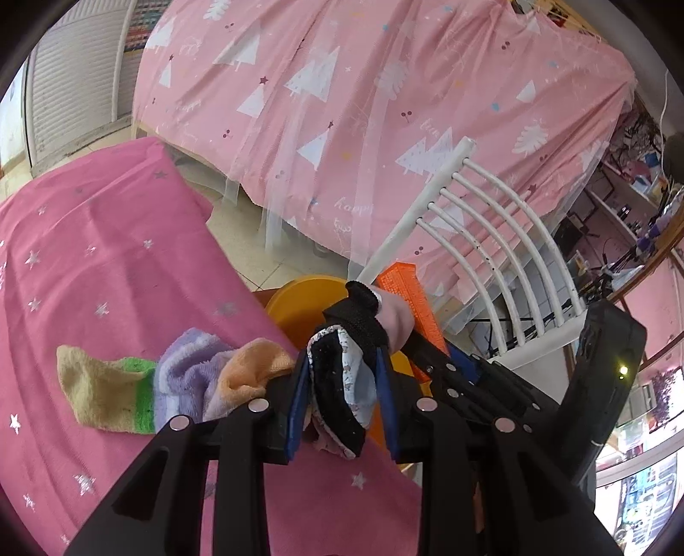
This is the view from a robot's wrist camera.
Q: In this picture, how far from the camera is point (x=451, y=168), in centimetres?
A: Depth: 38.0 centimetres.
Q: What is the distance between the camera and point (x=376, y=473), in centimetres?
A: I'd estimate 10.9 centimetres.
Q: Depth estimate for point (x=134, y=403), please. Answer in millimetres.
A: That's 79 millimetres.
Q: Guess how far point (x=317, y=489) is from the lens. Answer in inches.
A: It's 3.7 inches away.
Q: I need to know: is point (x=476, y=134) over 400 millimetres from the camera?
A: yep
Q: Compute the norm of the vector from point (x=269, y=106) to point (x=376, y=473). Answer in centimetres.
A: I'd say 106.3 centimetres.
